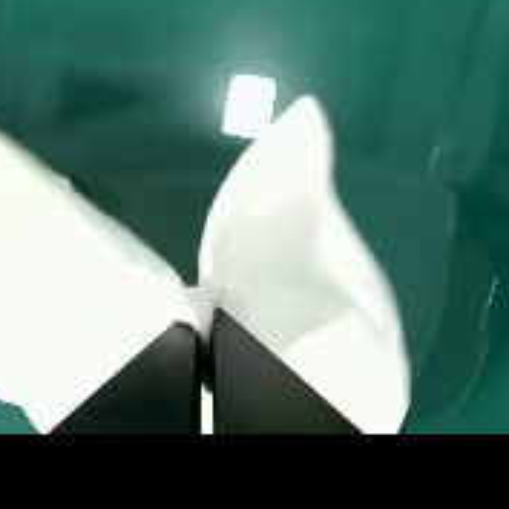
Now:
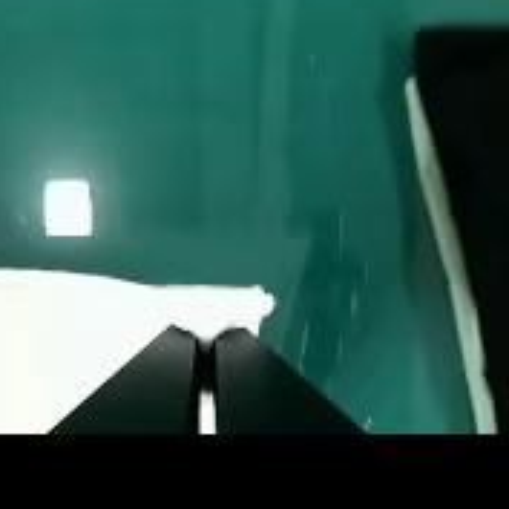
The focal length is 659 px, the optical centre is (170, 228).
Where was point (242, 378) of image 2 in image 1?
on the gripper
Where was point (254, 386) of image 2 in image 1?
on the gripper
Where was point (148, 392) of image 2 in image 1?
on the gripper
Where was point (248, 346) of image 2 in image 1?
on the gripper
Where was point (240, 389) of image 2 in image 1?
on the gripper
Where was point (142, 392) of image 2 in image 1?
on the gripper
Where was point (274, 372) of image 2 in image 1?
on the gripper
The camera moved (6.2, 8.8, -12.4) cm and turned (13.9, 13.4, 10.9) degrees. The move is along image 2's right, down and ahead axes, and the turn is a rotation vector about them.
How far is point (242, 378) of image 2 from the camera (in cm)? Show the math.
Match in image 1: it moves with the camera, so can't triangulate
Depth by eye: about 12.6 cm
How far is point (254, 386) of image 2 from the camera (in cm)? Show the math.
Match in image 1: it moves with the camera, so can't triangulate
Depth by eye: about 12.2 cm
